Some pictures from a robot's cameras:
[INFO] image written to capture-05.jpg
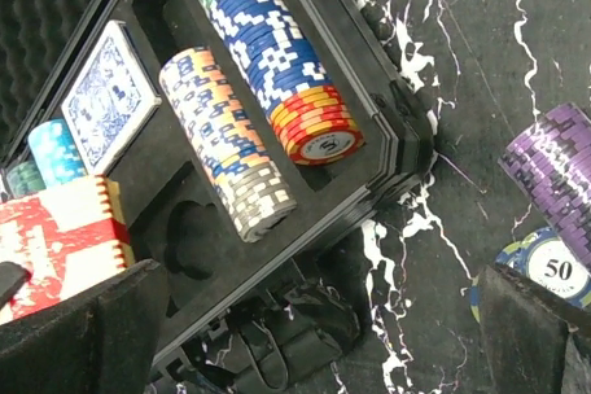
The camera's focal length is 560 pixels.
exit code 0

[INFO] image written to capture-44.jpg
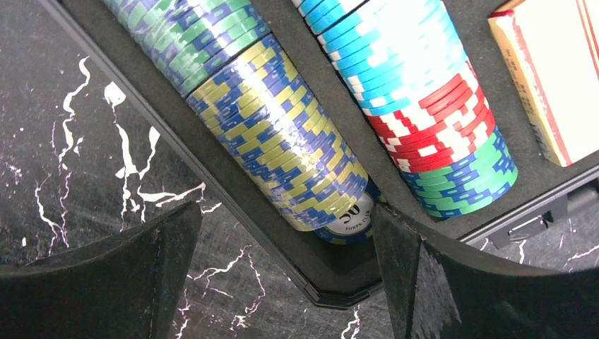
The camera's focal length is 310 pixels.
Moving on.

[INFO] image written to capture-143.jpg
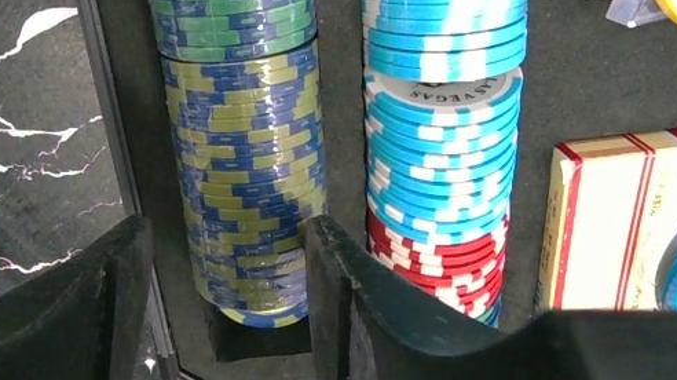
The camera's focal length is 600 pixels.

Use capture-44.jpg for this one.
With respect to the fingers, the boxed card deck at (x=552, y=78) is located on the right.
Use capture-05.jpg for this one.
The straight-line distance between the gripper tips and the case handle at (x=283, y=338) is 8 in.
